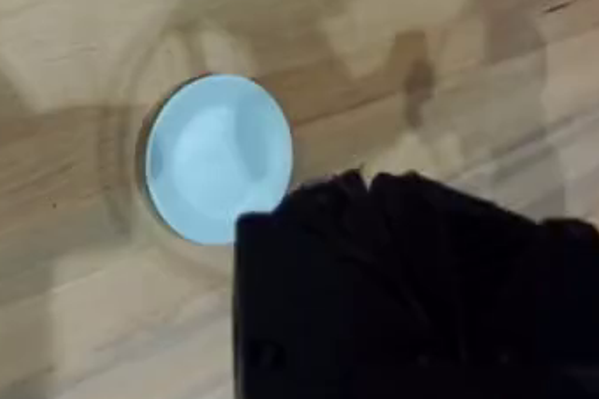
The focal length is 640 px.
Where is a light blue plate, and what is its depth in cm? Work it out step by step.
Location: (220, 141)
Opposite edges: (219, 76), (219, 243)
Size in the image = 243 - 76 = 167 px
True size ≈ 11.3 cm
Distance = focal length × true size / size in the image = 640 × 11.3 / 167 = 43.3 cm
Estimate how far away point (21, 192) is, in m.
0.368
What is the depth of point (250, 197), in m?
0.447
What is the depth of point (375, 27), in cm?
50.7
